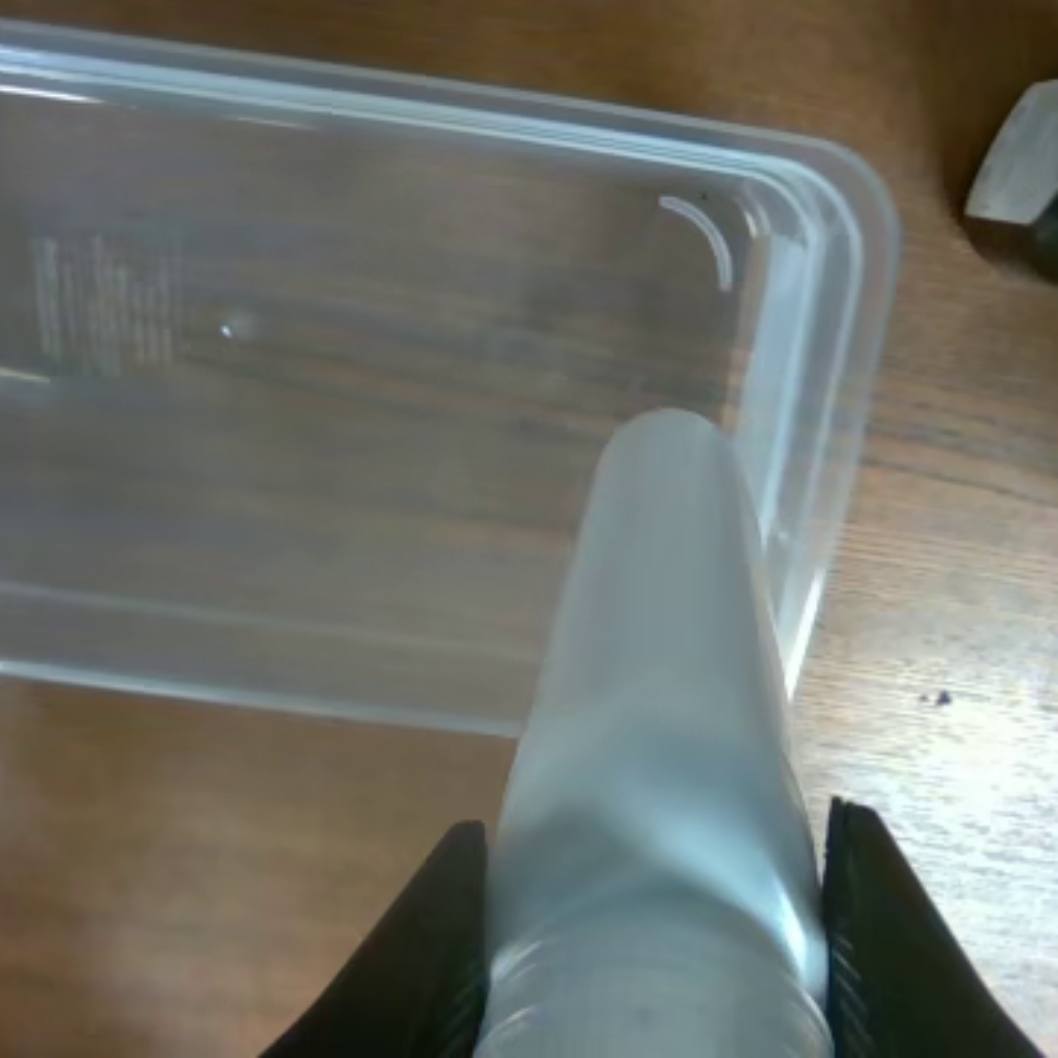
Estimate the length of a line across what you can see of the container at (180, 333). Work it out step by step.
Physical size ≈ 20.6 cm
Edges: (209, 697), (295, 62)
Size in the image = √((295 − 209)² + (697 − 62)²) = 641 px
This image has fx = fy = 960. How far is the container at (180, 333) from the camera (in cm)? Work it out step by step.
Depth = focal length × physical size / size in the image = 960 × 20.6 / 641 = 30.9 cm
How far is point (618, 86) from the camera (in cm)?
25.8
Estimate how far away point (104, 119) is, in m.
0.264
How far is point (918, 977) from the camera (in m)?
0.064
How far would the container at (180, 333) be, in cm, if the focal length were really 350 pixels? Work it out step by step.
Depth = focal length × physical size / size in the image = 350 × 20.6 / 641 = 11.2 cm
